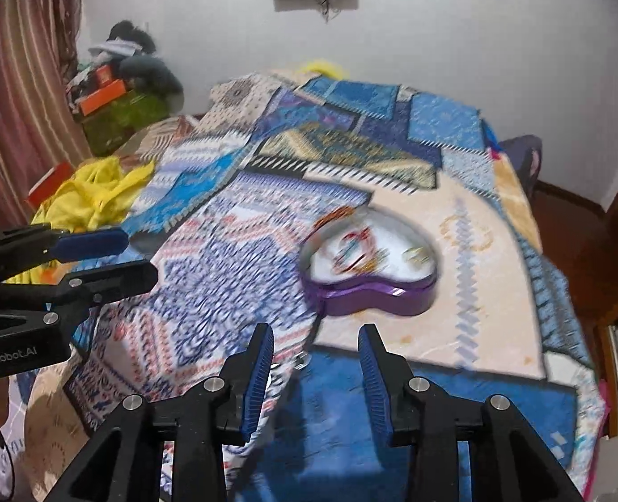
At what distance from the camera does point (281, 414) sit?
0.461ft

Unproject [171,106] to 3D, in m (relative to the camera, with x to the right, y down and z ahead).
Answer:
(-0.934, -0.996, 1.533)

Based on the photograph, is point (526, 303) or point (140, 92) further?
point (140, 92)

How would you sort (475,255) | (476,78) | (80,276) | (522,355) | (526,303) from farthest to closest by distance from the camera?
(476,78) → (475,255) → (526,303) → (522,355) → (80,276)

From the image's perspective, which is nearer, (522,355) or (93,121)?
(522,355)

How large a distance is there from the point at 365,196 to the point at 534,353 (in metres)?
0.230

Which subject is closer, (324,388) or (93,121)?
(324,388)

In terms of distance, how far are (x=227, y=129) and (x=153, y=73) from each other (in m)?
1.262

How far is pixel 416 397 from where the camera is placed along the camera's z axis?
6.8 centimetres

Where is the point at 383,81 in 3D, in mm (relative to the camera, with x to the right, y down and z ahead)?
(378, -874, 1186)

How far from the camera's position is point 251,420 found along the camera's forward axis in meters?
0.070

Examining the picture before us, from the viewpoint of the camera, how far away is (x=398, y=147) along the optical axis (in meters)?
0.559

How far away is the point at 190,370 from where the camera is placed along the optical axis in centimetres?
16.4

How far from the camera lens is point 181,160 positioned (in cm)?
55.8

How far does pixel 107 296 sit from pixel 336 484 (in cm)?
14.8

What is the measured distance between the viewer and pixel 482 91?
3.400 feet

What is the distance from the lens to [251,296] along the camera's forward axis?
21.2 cm

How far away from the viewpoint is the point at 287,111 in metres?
0.547

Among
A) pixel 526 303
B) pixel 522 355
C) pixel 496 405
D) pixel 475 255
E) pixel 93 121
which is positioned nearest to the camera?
pixel 496 405

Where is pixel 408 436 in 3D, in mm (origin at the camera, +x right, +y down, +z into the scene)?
(27, 51, 60)

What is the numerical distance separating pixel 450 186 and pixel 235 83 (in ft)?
1.965

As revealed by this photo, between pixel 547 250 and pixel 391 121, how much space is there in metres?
1.097

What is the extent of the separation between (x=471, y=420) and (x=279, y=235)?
0.760 feet
